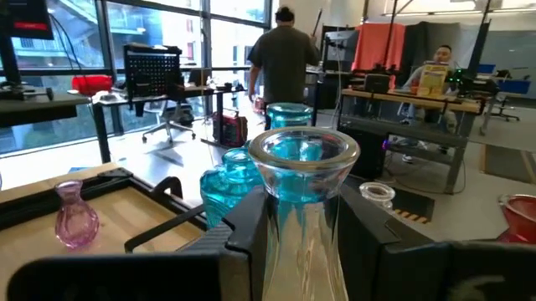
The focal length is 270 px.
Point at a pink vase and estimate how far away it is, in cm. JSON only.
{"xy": [77, 221], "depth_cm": 43.9}
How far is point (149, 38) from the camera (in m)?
3.66
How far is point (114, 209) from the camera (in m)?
0.57
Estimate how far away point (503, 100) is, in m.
4.84
